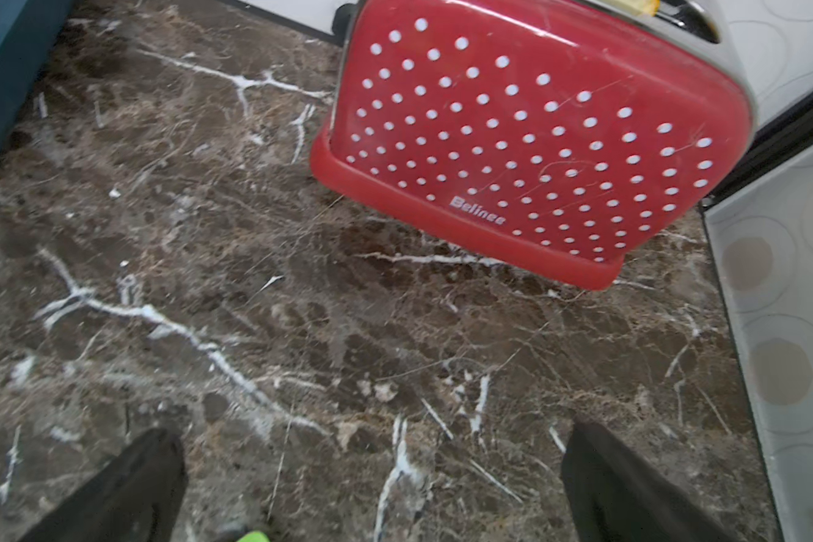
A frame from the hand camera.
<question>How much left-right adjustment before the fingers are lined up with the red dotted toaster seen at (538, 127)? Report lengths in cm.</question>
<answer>9.6 right</answer>
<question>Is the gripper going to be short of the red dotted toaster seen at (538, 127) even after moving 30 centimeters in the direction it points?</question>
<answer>Nope</answer>
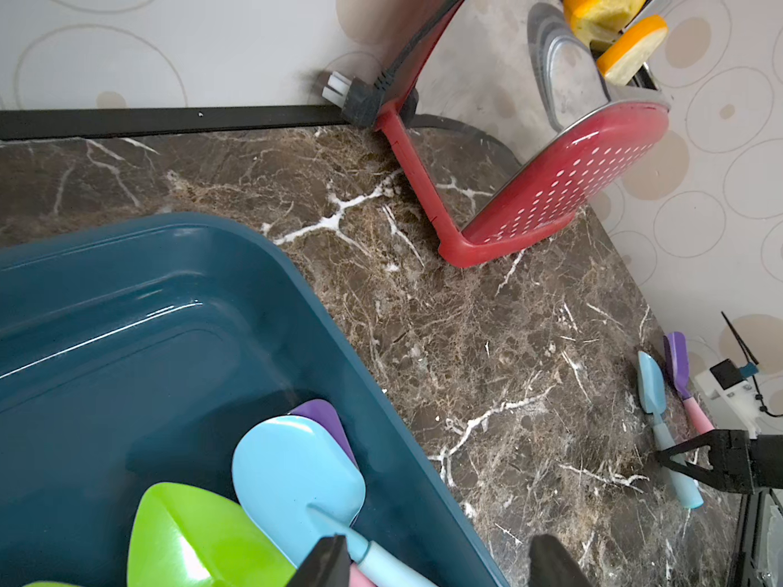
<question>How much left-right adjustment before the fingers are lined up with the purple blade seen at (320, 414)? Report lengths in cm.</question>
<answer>7.8 left</answer>
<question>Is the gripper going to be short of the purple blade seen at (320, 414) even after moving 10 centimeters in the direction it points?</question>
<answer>Yep</answer>
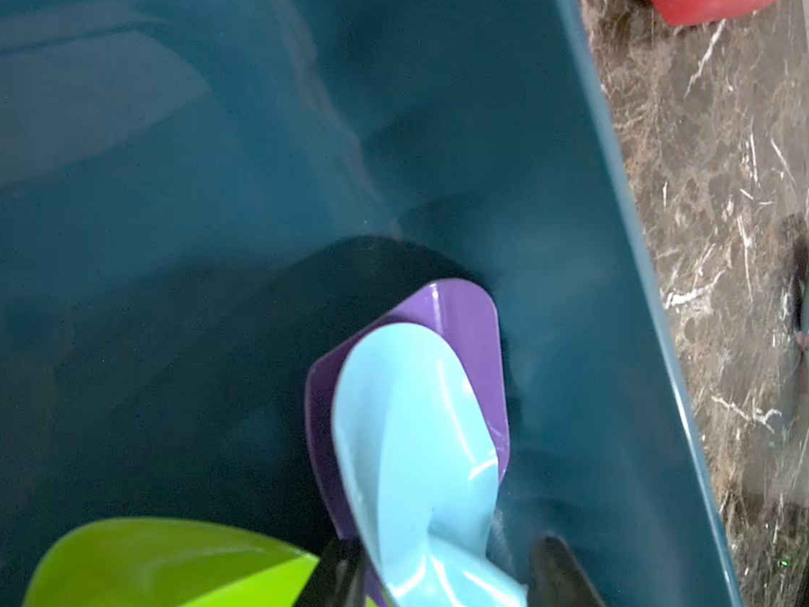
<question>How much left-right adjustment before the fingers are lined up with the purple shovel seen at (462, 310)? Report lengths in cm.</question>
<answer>0.5 right</answer>
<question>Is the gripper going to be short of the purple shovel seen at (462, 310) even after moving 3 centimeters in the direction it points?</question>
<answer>Yep</answer>
